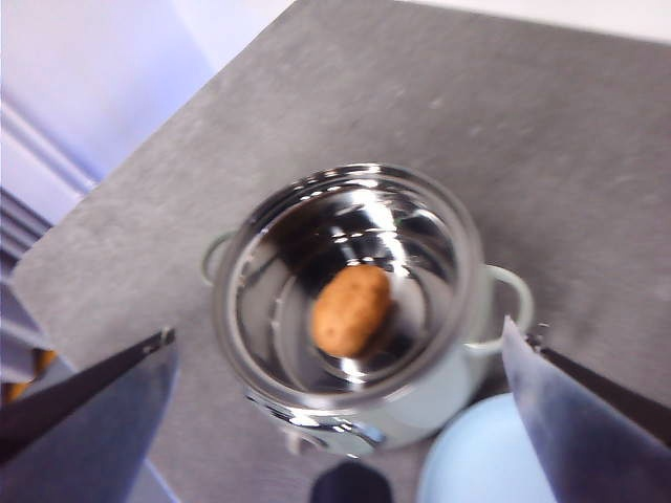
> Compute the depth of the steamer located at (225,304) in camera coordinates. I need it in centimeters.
42.0 centimeters
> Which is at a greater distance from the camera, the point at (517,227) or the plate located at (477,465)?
the point at (517,227)
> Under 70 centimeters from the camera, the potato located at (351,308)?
yes
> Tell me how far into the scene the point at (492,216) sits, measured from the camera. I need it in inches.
21.3 inches
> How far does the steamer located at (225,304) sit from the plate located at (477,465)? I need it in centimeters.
26.1 centimeters
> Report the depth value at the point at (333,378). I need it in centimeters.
46.6 centimeters
